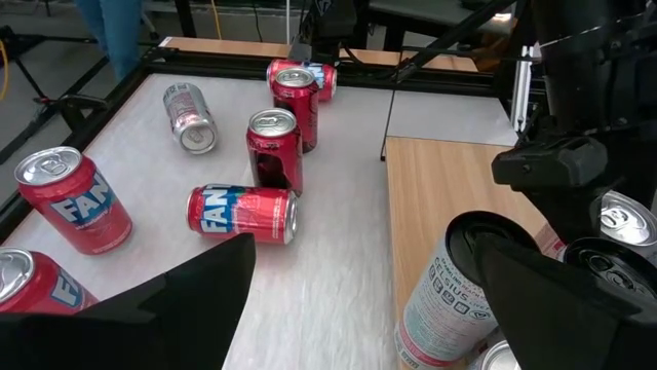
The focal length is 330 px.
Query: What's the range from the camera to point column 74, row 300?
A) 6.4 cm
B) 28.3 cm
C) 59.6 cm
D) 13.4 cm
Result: B) 28.3 cm
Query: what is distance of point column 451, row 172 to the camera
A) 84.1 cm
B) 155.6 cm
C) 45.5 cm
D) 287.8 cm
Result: C) 45.5 cm
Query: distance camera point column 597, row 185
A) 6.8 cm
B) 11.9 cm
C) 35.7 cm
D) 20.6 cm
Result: D) 20.6 cm
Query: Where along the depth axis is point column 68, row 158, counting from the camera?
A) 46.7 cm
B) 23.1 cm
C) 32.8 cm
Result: C) 32.8 cm
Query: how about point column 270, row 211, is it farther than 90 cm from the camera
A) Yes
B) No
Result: B) No
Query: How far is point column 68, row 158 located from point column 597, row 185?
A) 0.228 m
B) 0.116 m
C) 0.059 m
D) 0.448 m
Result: D) 0.448 m
